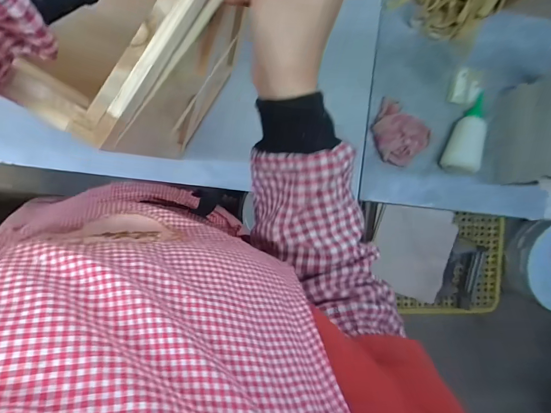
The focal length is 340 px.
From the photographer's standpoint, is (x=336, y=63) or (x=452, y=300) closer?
(x=336, y=63)

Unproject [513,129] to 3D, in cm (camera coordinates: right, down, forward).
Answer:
(45.3, -14.6, 64.3)

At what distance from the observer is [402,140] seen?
62.5 cm

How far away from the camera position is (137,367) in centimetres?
13.3

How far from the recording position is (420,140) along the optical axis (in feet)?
2.092

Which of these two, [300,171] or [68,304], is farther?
[300,171]

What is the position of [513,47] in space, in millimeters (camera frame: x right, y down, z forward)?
(459, -307, 651)

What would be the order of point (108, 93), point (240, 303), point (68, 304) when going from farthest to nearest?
point (108, 93)
point (240, 303)
point (68, 304)

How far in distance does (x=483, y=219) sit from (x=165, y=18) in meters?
1.238

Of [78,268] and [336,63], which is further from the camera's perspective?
[336,63]

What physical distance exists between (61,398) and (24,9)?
16.8cm

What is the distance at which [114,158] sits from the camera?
0.579 m

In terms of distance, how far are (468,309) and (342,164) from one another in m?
1.082

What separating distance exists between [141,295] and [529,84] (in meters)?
0.751

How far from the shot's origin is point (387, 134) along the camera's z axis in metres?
0.623

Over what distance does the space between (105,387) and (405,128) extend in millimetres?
620

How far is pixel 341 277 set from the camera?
286mm

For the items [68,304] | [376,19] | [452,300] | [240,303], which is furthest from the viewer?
[452,300]

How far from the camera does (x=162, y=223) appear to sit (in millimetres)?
267

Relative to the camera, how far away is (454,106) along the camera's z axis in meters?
0.649

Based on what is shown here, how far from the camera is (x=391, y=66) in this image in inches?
25.23

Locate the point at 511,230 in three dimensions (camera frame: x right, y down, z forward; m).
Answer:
(0.816, 0.084, 1.170)

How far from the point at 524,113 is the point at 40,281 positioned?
0.763m
